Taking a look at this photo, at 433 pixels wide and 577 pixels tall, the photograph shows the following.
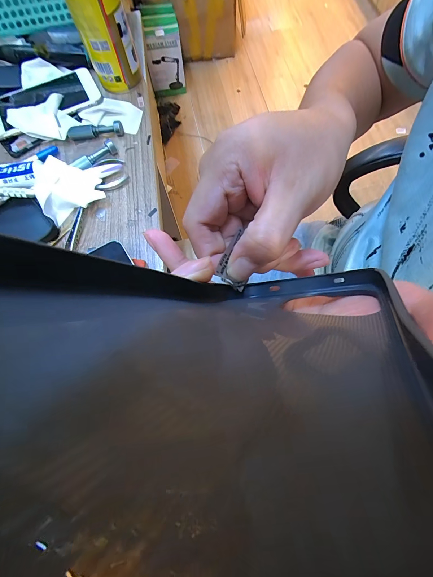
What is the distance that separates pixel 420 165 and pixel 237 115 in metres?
1.513

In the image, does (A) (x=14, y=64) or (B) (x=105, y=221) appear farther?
(A) (x=14, y=64)

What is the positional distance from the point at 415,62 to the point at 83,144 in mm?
390

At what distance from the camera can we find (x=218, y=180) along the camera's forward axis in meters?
0.151

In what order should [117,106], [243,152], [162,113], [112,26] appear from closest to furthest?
[243,152] → [112,26] → [117,106] → [162,113]

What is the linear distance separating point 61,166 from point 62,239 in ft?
0.303

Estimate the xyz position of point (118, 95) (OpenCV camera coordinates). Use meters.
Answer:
(-0.148, -0.291, 0.400)

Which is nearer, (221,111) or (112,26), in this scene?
(112,26)

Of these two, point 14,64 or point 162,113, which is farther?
point 162,113

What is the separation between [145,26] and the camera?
1.212 metres

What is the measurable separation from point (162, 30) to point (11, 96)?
46.93 inches

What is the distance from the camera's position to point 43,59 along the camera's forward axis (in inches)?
15.81

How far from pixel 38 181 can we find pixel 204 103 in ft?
4.456

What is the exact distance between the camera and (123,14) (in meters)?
0.333

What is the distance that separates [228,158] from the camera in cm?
14.8

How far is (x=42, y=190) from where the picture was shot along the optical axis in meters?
0.322

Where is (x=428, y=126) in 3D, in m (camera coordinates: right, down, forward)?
(0.186, -0.142, 0.234)

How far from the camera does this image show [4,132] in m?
0.364

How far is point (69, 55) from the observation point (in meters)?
0.404

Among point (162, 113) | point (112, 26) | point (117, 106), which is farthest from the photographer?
point (162, 113)

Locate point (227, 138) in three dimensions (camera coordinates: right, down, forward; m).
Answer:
(0.006, -0.084, 0.149)

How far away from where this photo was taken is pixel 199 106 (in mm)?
1367

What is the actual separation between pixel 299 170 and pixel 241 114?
5.327ft
